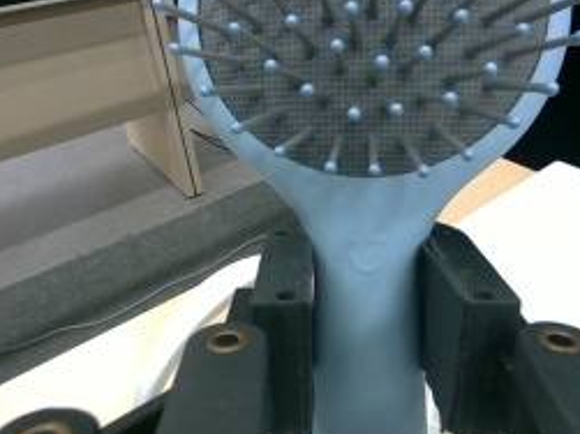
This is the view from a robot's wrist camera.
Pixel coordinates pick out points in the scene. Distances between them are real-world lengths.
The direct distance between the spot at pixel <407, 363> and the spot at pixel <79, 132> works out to 154 centimeters.
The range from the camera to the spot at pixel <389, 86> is 8 centimeters.
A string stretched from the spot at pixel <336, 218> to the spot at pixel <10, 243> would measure 181 centimeters.
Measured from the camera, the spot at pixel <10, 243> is 165 centimeters away.
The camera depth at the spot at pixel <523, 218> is 41 centimeters.
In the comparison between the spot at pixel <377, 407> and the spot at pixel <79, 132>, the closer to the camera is the spot at pixel <377, 407>.
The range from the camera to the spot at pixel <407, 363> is 9 centimeters.
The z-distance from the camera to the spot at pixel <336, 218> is 9 centimeters.
